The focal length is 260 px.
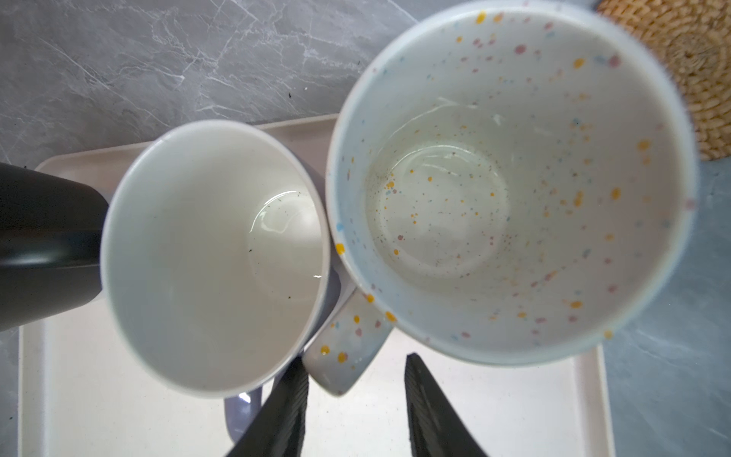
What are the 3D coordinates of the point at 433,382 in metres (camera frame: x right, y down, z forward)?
(0.023, 0.045, 0.077)

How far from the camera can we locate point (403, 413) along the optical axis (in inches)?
6.16

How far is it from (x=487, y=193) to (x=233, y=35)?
0.21m

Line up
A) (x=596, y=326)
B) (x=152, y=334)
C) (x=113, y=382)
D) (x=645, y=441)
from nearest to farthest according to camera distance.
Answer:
(x=596, y=326) → (x=152, y=334) → (x=645, y=441) → (x=113, y=382)

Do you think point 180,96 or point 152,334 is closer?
point 152,334

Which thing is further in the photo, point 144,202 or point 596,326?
point 144,202

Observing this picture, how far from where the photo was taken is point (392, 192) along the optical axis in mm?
160

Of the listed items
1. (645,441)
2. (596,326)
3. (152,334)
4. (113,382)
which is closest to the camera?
(596,326)

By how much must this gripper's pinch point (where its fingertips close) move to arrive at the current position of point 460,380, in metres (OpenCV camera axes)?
(0.063, 0.038, 0.058)

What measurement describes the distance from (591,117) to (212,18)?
244 millimetres

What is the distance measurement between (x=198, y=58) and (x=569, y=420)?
0.33 metres

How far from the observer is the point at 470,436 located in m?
0.06

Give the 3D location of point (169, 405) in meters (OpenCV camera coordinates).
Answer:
(-0.132, 0.122, 0.181)

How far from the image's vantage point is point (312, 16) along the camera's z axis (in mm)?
183

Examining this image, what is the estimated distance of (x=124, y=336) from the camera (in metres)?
0.09

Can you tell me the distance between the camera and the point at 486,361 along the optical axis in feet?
0.21

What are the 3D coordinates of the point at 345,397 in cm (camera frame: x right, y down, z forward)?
(-0.7, 10.4, 16.3)

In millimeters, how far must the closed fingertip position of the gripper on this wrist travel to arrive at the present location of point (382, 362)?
75

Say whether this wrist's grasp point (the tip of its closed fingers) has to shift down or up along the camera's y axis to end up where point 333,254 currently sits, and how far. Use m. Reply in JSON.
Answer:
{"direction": "up", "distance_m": 0.041}

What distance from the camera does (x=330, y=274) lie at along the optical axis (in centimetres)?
8.0

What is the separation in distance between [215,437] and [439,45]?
0.796ft

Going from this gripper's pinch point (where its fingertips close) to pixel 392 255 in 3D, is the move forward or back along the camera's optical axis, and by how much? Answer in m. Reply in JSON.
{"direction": "forward", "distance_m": 0.062}

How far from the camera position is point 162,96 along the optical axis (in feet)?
0.65

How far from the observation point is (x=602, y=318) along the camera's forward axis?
2.47 inches

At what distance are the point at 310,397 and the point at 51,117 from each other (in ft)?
0.98

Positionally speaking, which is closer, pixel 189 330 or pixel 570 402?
pixel 189 330

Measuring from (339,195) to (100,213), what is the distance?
16.3 centimetres
